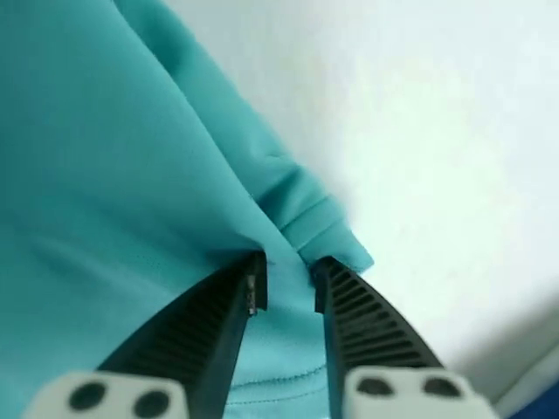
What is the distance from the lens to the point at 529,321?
0.156 m

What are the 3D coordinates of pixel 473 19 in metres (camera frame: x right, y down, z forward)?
(0.056, -0.057, 0.118)

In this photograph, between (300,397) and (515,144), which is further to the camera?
(300,397)

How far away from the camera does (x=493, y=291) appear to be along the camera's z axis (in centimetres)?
15.1

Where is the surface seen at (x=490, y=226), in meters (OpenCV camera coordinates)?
(0.073, 0.006, 0.142)

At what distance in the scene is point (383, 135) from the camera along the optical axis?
0.130m

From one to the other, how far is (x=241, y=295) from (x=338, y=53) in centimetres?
7.9

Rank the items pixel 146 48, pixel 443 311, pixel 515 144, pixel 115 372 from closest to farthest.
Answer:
pixel 115 372
pixel 146 48
pixel 515 144
pixel 443 311

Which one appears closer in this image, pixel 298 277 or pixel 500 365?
pixel 298 277

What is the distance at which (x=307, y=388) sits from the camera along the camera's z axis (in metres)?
0.161

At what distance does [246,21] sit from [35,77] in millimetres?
63

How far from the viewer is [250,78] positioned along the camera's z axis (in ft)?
0.405

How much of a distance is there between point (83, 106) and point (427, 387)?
4.55 inches

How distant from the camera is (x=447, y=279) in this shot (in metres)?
0.149

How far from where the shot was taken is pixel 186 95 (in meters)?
0.119

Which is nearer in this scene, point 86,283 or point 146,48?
point 146,48

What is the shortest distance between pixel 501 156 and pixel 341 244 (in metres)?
0.061

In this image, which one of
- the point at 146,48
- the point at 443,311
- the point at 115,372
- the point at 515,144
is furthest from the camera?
the point at 443,311

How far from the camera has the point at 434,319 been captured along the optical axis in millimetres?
156

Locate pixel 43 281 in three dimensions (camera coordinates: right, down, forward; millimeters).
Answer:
(-86, 25, 139)

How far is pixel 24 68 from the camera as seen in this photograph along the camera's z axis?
112 millimetres

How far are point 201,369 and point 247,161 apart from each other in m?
0.065

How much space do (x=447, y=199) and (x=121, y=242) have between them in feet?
0.372
